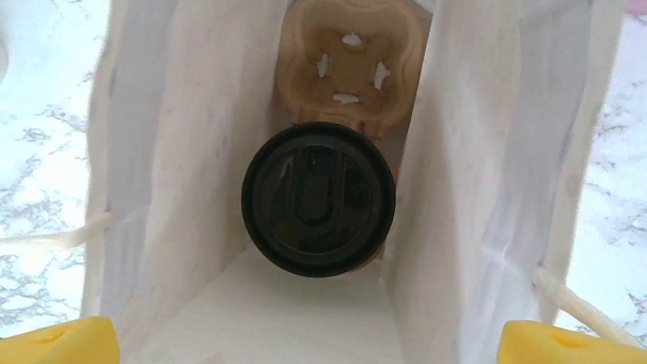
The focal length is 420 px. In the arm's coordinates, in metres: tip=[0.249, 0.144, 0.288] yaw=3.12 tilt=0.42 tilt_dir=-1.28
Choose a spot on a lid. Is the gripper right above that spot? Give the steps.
Lid: at (318, 194)
Going straight down, the gripper lands at: (343, 236)
Error right in the image: about -0.013 m
Error up in the image: about 0.023 m
Image right, in the arm's axes = (cos(yaw), sin(yaw)) = (cos(3.12), sin(3.12)) = (-1.000, 0.022)
Image up, in the arm's axes = (-sin(yaw), cos(yaw)) = (-0.022, -1.000)
Move = error right * image right + error up * image up = -0.013 * (-1.000, 0.022) + 0.023 * (-0.022, -1.000) = (0.012, -0.023) m
New position = tip + move = (0.249, 0.144) + (0.012, -0.023) = (0.261, 0.121) m
Distance to move = sqrt(0.012^2 + (-0.023)^2) = 0.026 m
Lined up (within 0.02 m)? 0.026 >= 0.02, so no
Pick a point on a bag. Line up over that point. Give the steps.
Bag: at (235, 344)
Going straight down, the gripper lands at: (343, 236)
Error right in the image: about -0.043 m
Error up in the image: about -0.038 m
Image right, in the arm's axes = (cos(yaw), sin(yaw)) = (cos(3.12), sin(3.12)) = (-1.000, 0.022)
Image up, in the arm's axes = (-sin(yaw), cos(yaw)) = (-0.022, -1.000)
Move = error right * image right + error up * image up = -0.043 * (-1.000, 0.022) + (-0.038) * (-0.022, -1.000) = (0.044, 0.037) m
New position = tip + move = (0.249, 0.144) + (0.044, 0.037) = (0.293, 0.181) m
Distance to move = sqrt(0.044^2 + 0.037^2) = 0.057 m
Lined up to begin with (within 0.02 m)? 0.057 >= 0.02, so no
